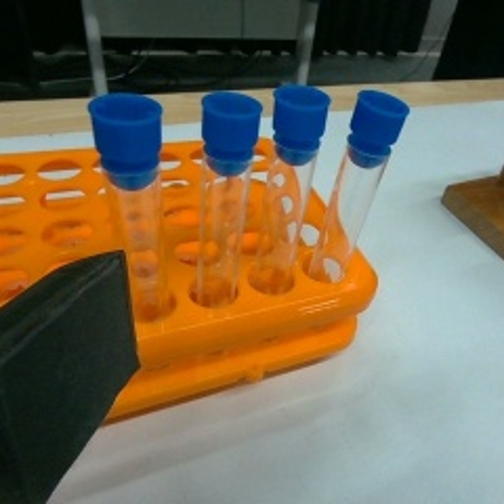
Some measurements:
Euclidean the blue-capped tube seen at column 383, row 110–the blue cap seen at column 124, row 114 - 2.8 inches
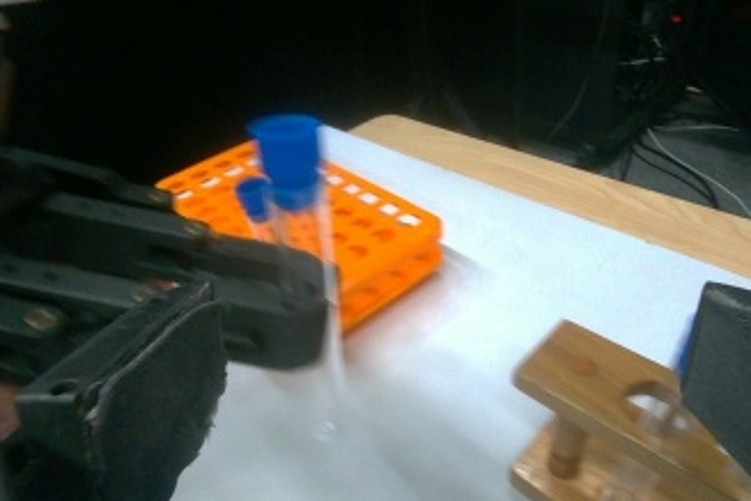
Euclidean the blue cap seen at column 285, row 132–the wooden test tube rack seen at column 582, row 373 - 5.1 inches
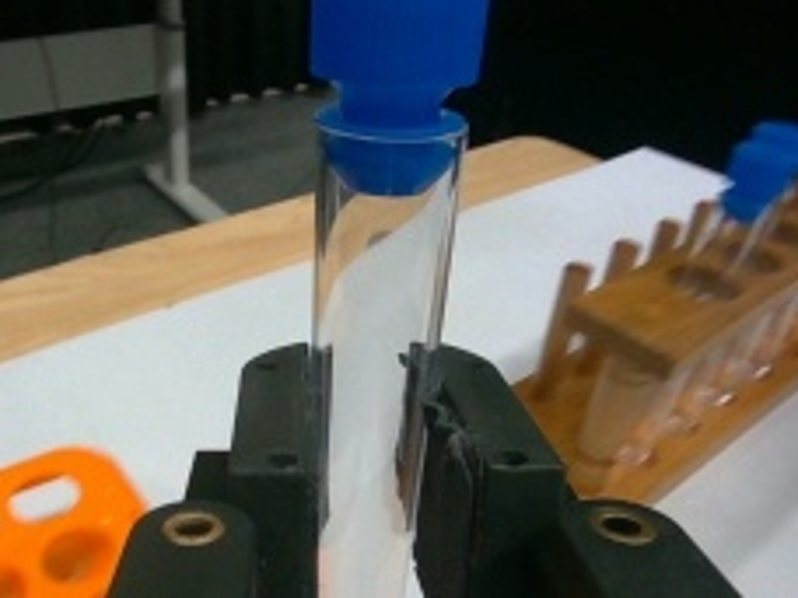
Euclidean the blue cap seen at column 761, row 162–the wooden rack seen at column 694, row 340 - 2.1 inches
